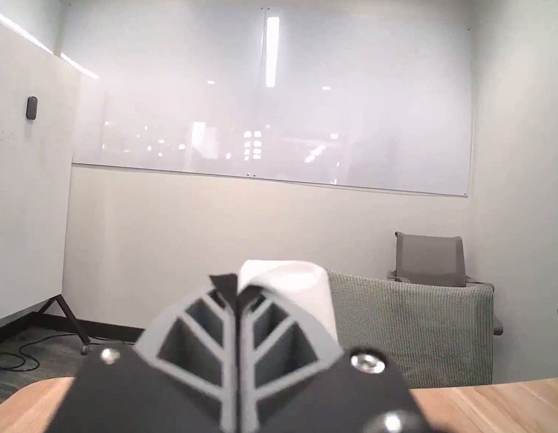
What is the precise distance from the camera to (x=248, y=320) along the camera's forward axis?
0.096m

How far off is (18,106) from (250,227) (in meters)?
1.507

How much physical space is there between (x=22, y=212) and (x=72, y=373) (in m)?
0.933

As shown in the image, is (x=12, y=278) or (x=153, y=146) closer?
(x=12, y=278)

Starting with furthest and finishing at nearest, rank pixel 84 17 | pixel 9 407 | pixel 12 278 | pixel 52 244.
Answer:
pixel 84 17 → pixel 52 244 → pixel 12 278 → pixel 9 407

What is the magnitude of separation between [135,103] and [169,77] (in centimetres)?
29.1

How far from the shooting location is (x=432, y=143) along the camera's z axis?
239.9 centimetres

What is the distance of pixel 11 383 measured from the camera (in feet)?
5.244

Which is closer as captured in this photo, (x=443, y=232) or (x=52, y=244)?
(x=52, y=244)

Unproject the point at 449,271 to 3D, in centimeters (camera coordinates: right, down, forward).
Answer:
(104.9, 34.3, 225.2)

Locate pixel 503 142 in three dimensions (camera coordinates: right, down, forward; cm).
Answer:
(132.1, -41.5, 206.4)

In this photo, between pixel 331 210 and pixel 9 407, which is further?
pixel 331 210

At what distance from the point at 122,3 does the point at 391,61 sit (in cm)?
193.9

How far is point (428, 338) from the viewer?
873 millimetres

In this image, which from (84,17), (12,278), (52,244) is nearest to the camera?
(12,278)

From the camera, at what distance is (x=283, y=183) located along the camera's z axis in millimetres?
2356

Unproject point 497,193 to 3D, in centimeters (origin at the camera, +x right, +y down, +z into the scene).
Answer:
(129.7, -12.4, 212.2)

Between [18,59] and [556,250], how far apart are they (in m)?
2.755

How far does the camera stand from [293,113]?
2.350 meters

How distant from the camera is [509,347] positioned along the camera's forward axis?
1907 millimetres

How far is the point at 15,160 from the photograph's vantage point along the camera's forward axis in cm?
163.6

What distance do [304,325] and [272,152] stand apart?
90.52 inches

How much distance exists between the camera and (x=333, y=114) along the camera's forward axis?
2.363 m
